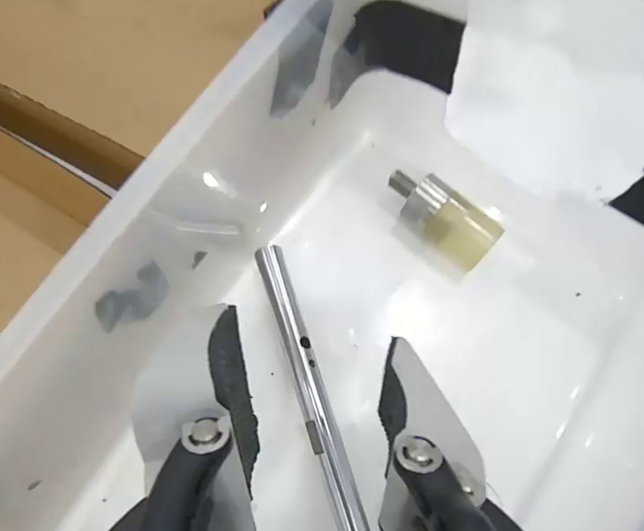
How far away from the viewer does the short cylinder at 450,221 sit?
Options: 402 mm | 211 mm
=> 211 mm
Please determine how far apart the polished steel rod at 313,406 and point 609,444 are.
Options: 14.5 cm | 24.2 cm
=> 14.5 cm
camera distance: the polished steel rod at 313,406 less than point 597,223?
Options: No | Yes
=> Yes
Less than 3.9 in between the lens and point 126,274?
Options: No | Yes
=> No
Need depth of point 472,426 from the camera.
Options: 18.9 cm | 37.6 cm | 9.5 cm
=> 18.9 cm
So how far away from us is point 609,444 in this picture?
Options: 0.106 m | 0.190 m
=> 0.190 m
